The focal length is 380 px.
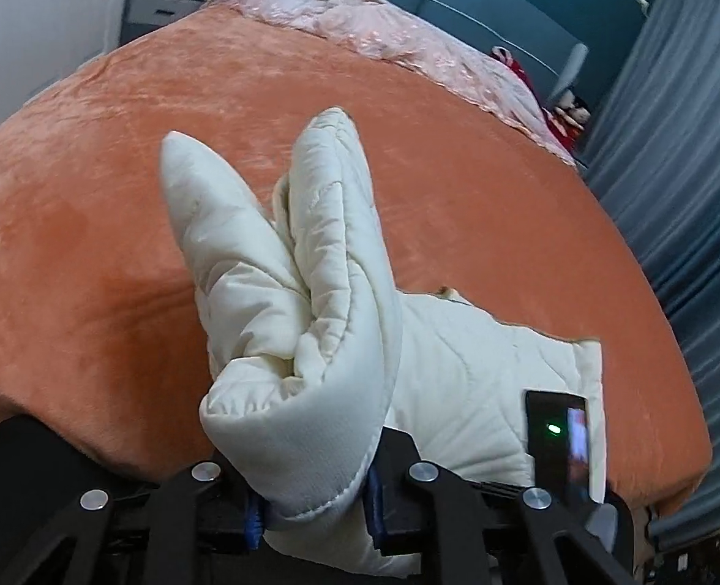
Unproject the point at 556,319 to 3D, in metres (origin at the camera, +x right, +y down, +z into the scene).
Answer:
(0.333, 0.042, 0.574)

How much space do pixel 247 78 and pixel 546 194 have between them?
2.840 feet

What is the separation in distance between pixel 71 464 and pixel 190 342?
14.4cm

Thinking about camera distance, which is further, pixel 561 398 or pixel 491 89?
pixel 491 89

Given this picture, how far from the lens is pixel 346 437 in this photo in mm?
76

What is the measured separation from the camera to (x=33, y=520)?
149 mm

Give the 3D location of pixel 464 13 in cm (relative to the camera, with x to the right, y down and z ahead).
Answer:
(57.3, -139.3, 147.2)

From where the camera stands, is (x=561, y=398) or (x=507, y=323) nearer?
(x=561, y=398)

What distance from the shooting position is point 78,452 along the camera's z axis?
0.201 meters

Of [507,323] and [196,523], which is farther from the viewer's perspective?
[507,323]

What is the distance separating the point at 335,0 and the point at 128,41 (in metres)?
1.089

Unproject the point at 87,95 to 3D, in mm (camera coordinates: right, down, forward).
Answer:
(-436, -335, 439)

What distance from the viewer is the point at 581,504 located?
0.176 metres

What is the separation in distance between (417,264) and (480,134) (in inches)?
32.28

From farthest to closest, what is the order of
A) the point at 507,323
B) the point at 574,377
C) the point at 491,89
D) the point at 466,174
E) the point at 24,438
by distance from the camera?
the point at 491,89, the point at 466,174, the point at 507,323, the point at 574,377, the point at 24,438

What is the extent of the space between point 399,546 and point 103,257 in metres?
0.350

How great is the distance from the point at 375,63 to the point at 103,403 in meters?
1.333

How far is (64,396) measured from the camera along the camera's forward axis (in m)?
0.208

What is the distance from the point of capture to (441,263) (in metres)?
0.519

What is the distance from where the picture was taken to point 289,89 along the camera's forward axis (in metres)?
0.716

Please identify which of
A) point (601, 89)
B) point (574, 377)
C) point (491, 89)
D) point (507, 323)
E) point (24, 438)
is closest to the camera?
point (24, 438)

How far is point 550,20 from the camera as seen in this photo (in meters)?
1.502

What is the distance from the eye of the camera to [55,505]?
16.6 centimetres
